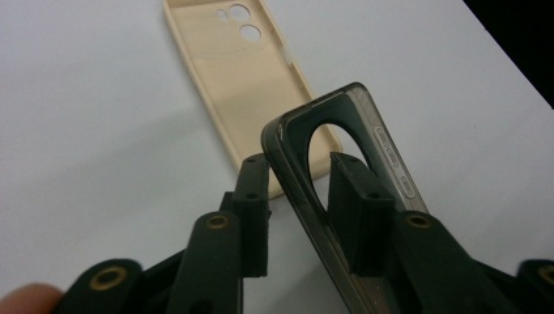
Seen from the camera, the case at (305, 135) lies at a depth of 12.7 cm.
A string stretched from the case at (305, 135) to pixel (482, 199) would measure 22.9 cm.
Depth-wise, of pixel (421, 34) and pixel (34, 192), the nearer is pixel (34, 192).
